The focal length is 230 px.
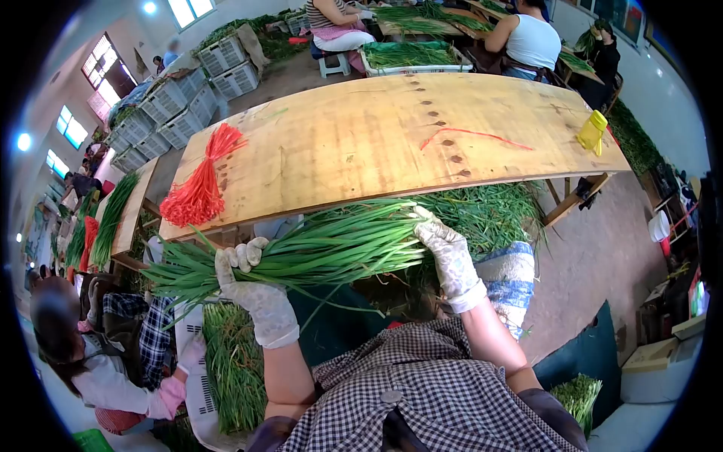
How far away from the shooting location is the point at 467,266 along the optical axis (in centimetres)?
30.1

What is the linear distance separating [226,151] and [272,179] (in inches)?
9.87

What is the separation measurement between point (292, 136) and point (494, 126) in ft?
1.78

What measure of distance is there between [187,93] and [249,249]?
2432 millimetres

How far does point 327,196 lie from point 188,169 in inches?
21.88

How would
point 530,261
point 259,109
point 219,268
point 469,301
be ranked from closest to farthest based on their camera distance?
point 219,268, point 469,301, point 530,261, point 259,109

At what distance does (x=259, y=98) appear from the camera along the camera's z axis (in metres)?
1.97

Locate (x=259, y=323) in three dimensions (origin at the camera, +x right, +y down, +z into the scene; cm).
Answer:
(-15.2, 13.4, 29.0)

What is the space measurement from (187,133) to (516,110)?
2643 millimetres

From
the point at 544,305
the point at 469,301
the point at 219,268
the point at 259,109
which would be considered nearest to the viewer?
the point at 219,268

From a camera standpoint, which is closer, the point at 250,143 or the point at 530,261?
the point at 530,261

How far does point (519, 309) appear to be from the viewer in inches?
17.03

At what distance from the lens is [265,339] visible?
0.947 ft

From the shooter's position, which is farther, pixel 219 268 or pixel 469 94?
pixel 469 94

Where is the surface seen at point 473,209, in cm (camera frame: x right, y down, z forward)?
(50.3, -9.8, 98.5)

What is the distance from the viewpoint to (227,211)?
48.5 cm

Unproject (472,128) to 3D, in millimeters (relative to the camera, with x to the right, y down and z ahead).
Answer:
(272, -259, 500)

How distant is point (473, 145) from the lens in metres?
0.47

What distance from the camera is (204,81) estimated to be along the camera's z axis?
5.604 feet

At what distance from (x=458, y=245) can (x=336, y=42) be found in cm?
196.6

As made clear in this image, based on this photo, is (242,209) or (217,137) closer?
(242,209)

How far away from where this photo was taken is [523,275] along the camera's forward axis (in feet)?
1.51

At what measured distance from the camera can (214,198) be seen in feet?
1.64
